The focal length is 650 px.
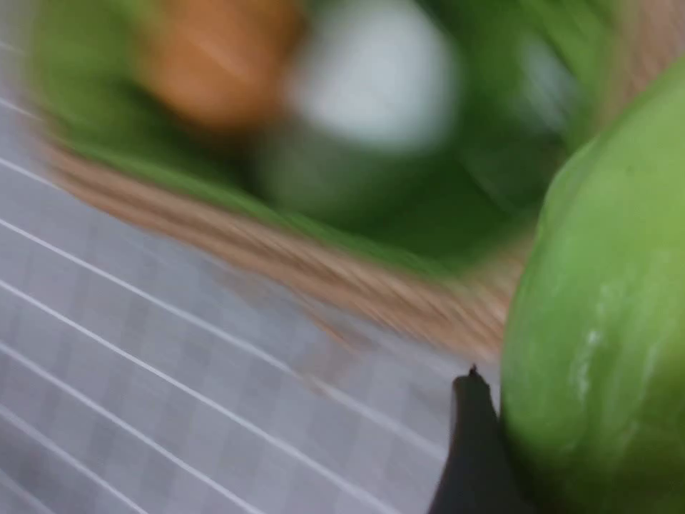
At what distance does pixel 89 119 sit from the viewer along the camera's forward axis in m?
0.310

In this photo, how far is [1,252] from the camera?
19.94 inches

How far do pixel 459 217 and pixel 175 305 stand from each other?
20.9 cm

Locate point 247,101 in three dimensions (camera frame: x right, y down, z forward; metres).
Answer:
(-0.045, -0.074, 0.310)

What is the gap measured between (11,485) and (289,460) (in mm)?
235

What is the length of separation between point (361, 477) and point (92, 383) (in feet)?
0.689

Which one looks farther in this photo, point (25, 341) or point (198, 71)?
point (25, 341)

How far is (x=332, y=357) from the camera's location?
1.239 feet

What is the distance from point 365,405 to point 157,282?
0.558ft

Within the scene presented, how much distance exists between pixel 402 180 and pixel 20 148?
0.337 meters

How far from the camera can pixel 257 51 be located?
0.994ft

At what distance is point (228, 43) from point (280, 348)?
179 mm

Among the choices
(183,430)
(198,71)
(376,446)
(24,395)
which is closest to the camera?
(198,71)

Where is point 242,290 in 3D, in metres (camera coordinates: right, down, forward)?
(-0.063, 0.021, 0.409)

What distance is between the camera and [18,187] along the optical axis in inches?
19.84

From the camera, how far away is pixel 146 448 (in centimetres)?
42.8

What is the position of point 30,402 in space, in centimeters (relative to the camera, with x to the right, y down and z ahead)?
(-22.7, 10.6, 47.9)

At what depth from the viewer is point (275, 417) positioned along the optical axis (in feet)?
1.278

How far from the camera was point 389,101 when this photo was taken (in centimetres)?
29.7

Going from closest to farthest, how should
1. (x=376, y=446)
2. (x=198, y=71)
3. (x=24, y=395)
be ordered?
(x=198, y=71), (x=376, y=446), (x=24, y=395)

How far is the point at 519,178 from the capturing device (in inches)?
12.02

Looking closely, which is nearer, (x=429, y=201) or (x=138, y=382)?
(x=429, y=201)

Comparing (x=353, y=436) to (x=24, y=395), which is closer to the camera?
(x=353, y=436)
